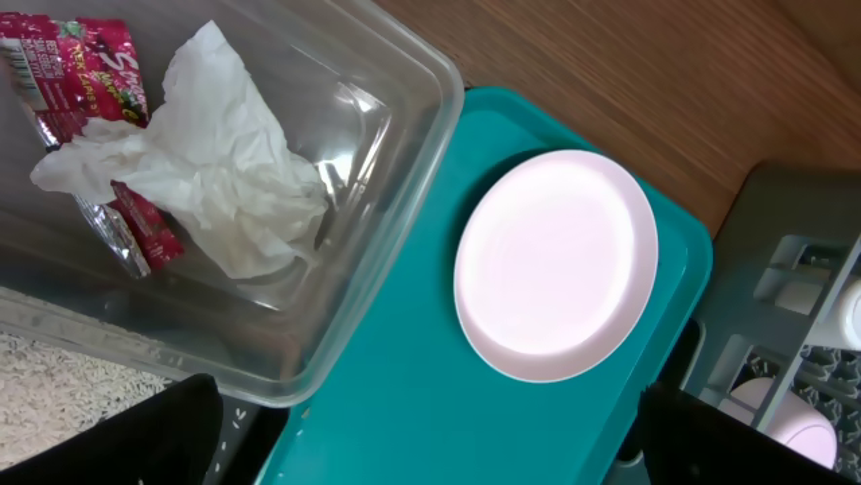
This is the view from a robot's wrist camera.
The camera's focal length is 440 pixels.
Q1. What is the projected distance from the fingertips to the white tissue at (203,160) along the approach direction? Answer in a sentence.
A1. In the gripper's forward direction, the gap from the tips to the white tissue at (203,160) measures 16.4 centimeters.

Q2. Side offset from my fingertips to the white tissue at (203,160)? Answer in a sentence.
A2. Seen from the wrist camera, the white tissue at (203,160) is offset from the fingertips by 12.5 centimeters to the left.

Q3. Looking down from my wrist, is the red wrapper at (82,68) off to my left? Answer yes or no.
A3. yes

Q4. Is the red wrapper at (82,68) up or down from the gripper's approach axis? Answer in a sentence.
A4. For pointing at the red wrapper at (82,68), the required vertical shift in the tool frame is up.

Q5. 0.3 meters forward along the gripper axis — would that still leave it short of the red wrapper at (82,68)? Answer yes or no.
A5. no

